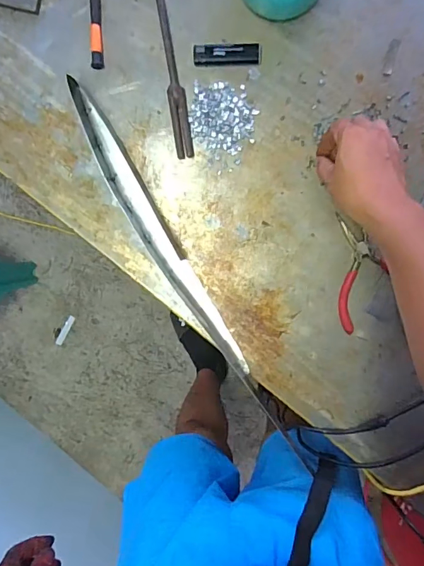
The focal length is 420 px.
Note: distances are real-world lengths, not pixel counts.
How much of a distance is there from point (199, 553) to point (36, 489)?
0.924 m

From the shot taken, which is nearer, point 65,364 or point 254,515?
point 254,515

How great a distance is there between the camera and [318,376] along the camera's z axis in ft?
1.821

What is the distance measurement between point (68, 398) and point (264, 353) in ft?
3.329

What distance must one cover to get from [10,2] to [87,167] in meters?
0.219

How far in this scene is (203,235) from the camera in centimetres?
54.7

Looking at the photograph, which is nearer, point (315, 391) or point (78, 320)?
point (315, 391)

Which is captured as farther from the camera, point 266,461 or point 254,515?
point 266,461

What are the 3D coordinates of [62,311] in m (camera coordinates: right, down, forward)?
(-0.473, 0.091, 1.345)

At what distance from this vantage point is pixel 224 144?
1.742ft

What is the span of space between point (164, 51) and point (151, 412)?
3.602 ft

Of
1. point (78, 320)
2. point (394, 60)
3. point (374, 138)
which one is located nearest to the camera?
point (374, 138)

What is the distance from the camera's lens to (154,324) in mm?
1335

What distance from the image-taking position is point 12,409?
53.80 inches

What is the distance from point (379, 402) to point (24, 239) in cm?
114.4

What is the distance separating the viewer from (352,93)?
20.43 inches

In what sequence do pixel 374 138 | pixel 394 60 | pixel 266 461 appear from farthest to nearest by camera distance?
1. pixel 266 461
2. pixel 394 60
3. pixel 374 138

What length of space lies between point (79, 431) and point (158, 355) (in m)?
0.366

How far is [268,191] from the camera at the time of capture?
1.760ft

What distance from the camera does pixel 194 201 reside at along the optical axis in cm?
54.1

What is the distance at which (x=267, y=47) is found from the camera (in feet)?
1.701

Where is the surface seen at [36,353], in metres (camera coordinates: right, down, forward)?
(-0.563, 0.225, 1.359)

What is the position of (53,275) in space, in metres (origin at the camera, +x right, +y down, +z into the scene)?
(-0.496, -0.023, 1.333)
